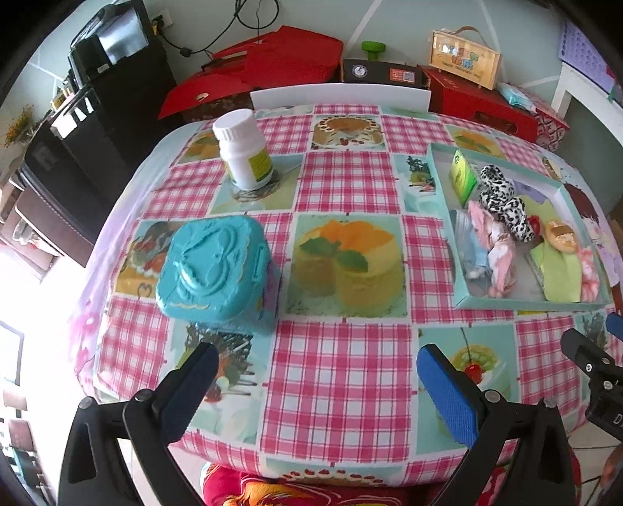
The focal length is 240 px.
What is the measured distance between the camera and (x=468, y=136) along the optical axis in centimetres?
31.5

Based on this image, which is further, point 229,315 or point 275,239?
point 275,239

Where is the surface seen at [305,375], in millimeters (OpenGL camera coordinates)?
(-8, -84, -186)

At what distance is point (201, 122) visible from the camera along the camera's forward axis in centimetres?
41.8

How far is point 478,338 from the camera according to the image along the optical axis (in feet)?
0.585

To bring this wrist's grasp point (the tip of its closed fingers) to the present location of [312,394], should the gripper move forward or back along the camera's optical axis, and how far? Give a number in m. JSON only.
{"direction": "forward", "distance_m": 0.046}

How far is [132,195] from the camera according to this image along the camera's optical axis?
0.324 m

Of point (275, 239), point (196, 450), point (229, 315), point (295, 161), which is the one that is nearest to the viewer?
point (229, 315)

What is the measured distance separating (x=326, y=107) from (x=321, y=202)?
25.5 cm

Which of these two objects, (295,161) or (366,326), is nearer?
(366,326)

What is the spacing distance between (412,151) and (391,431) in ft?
1.146

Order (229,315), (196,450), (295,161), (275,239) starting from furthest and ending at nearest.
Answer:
1. (295,161)
2. (275,239)
3. (196,450)
4. (229,315)

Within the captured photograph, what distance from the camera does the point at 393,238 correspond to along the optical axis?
0.767ft

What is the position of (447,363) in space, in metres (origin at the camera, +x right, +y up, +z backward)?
(0.055, -0.037, -0.084)

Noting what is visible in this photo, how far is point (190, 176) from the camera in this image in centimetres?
32.2

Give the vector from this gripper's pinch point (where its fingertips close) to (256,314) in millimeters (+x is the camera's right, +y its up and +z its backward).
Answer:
(-41, 7, -30)

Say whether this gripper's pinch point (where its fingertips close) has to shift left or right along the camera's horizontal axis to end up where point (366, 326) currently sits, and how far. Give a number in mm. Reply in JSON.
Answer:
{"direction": "right", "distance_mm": 44}

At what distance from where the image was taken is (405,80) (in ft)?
1.161

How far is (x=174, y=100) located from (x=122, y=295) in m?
0.571

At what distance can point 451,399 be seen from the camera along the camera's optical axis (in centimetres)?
6.9

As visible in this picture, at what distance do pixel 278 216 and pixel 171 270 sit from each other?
0.469 ft

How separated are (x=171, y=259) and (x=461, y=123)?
1.690ft

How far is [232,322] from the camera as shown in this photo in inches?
5.60

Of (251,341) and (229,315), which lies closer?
(229,315)

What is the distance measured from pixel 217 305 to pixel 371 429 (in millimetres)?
148

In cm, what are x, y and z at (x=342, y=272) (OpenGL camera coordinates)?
(2.5, 0.2, -22.5)

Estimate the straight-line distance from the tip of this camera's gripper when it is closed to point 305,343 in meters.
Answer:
0.074
